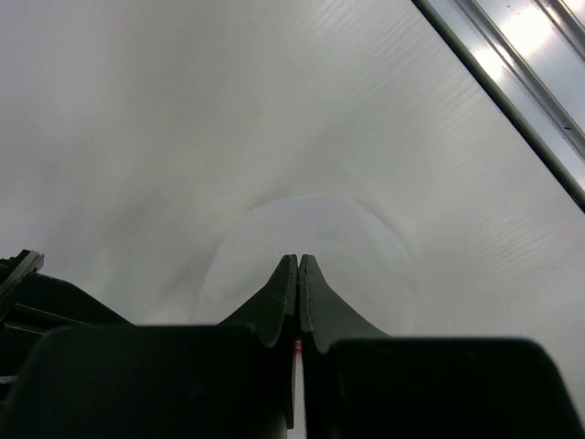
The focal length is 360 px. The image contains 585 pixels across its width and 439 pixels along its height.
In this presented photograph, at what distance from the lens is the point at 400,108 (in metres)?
0.234

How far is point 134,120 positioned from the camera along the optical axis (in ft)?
0.949

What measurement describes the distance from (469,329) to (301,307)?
0.740 feet

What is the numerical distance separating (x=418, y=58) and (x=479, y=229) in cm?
12.0

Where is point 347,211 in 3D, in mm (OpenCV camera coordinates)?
(37, -6, 264)

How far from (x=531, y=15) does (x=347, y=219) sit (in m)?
0.163

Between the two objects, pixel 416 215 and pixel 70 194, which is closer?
pixel 416 215

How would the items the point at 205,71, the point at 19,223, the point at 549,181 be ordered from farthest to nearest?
the point at 19,223
the point at 205,71
the point at 549,181

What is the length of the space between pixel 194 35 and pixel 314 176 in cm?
13.4

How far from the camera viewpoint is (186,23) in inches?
10.01

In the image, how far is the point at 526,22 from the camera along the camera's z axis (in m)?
0.201

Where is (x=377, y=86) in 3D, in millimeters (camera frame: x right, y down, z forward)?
(52, -88, 233)

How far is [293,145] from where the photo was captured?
0.854ft

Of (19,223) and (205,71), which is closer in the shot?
(205,71)

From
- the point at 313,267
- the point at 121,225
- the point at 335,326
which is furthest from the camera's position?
the point at 121,225

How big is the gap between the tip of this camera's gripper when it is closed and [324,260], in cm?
13.5

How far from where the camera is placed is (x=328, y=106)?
0.245m

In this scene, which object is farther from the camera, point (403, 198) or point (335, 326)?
point (403, 198)

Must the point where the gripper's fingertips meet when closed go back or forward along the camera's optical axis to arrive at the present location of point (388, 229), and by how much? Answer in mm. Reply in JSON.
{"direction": "forward", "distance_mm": 111}

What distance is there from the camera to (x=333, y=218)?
0.883ft

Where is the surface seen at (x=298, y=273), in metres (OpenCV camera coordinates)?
(0.000, 0.018, 0.121)

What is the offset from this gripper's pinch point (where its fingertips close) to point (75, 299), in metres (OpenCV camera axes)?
(-0.103, 0.017, 0.013)

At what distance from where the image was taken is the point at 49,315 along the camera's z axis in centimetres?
15.2

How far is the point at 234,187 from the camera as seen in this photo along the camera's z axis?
283mm

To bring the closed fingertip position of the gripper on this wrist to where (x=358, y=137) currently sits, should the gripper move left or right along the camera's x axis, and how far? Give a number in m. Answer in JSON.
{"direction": "right", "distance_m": 0.042}

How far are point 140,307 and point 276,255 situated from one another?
6.37 inches

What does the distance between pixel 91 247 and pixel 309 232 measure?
0.220 metres
